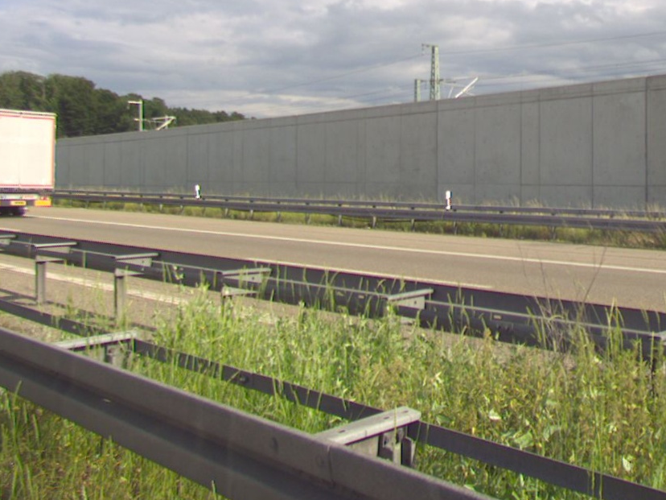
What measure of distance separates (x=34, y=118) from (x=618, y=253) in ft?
72.1

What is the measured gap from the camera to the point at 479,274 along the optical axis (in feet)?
43.1

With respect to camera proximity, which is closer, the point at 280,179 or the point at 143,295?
the point at 143,295

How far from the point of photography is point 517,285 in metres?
11.7

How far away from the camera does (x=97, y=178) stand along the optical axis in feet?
187

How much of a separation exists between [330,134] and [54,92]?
497 inches

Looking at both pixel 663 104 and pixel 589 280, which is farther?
pixel 663 104

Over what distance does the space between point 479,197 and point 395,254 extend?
15261 mm

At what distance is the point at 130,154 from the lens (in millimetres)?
53516

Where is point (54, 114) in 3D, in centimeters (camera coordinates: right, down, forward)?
(-997, -489, 3136)

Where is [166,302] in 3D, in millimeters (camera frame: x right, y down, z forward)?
(-1972, 597, 10535)

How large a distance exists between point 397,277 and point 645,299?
4.27 meters

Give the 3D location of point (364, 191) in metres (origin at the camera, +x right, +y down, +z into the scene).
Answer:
(1.54, -2.62, 37.25)

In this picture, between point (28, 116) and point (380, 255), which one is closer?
point (380, 255)

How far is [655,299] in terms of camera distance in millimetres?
10004

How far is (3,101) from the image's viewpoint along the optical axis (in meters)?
30.8

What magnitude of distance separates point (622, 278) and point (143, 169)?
4327 centimetres

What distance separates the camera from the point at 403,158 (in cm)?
3511

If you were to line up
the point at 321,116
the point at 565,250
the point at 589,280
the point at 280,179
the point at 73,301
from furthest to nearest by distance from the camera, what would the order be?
the point at 280,179 → the point at 321,116 → the point at 565,250 → the point at 589,280 → the point at 73,301

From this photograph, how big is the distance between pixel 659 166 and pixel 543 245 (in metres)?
7.24

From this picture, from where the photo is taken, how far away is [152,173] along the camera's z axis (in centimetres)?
5160

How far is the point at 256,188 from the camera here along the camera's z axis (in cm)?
4389

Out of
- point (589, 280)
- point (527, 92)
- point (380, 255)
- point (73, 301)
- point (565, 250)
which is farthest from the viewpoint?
point (527, 92)
